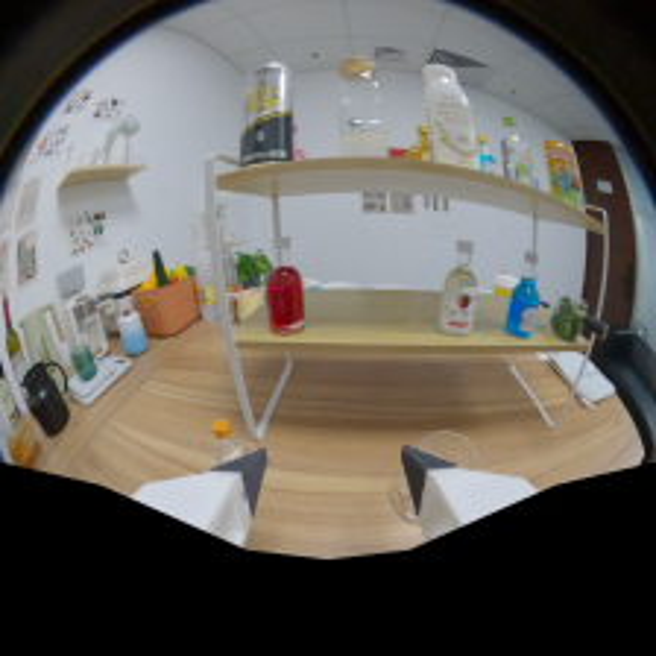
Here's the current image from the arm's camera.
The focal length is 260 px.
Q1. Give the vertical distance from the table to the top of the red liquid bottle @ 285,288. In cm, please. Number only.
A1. 22.3

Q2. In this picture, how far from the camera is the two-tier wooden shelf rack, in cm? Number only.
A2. 30.0

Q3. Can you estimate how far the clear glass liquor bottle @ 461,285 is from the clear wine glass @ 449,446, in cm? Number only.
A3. 17.0

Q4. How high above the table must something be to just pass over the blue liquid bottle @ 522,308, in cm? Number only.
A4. 25.2

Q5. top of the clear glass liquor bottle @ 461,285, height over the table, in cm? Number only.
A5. 25.1

